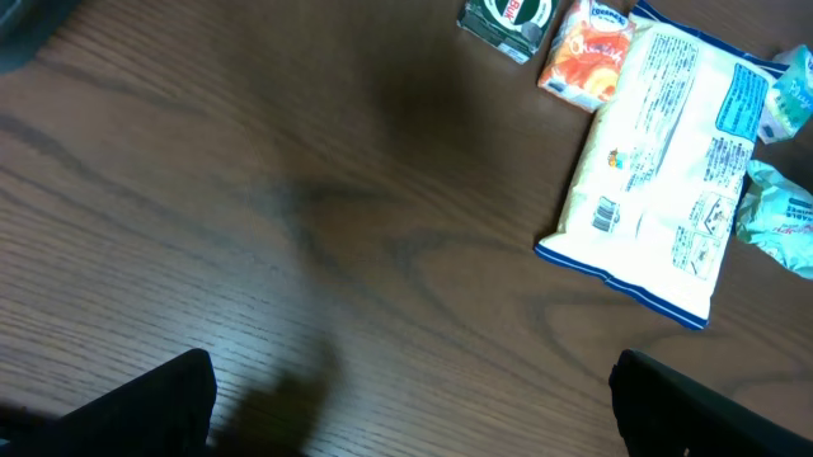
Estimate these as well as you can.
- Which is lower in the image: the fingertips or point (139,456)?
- Point (139,456).
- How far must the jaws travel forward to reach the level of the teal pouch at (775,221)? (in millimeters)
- Roughly 228 mm.
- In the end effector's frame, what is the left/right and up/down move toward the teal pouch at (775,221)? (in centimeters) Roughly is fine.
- Right 30 cm and down 7 cm.
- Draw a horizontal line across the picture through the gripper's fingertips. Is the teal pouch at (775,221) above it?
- Yes.
